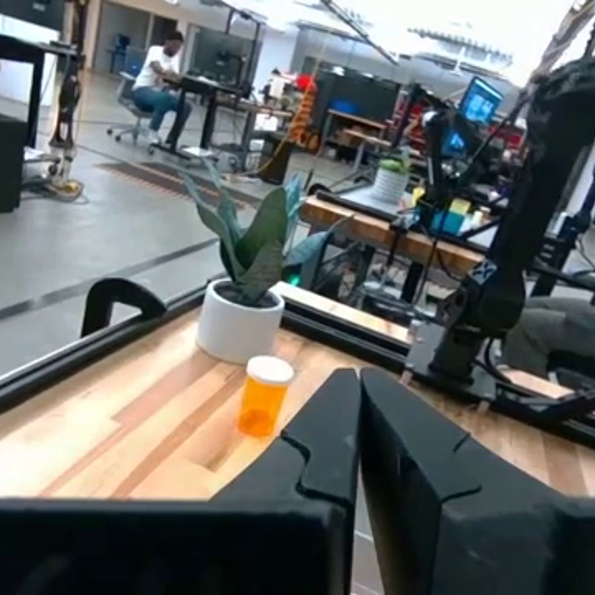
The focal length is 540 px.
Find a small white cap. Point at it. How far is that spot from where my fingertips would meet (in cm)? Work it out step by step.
Where the fingertips would meet: at (367, 395), depth ~ 11.0 cm
Small white cap: at (271, 371), depth ~ 52.0 cm
Forward = object depth - fingertip depth = 52.0 - 11.0 = 41.0 cm
Right of the fingertips ~ -5.4 cm
Down from the fingertips ~ 4.8 cm
Total distance = sqrt(forward**2 + right**2 + down**2) = sqrt(41.0**2 + (-5.4)**2 + 4.8**2) = 41.6 cm
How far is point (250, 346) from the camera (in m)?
0.65
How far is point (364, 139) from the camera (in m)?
4.87
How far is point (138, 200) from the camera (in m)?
4.42
